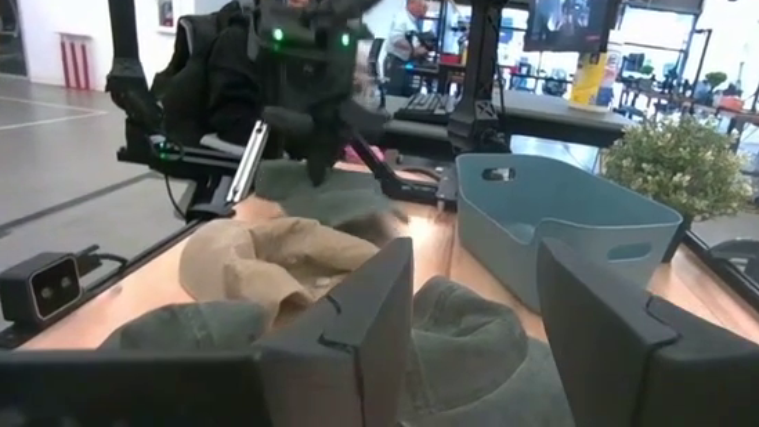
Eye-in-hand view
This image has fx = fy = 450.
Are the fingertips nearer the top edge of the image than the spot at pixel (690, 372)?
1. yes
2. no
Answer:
1.
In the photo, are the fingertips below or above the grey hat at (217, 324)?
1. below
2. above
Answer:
2.
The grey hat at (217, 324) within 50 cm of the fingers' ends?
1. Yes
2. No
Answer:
1.
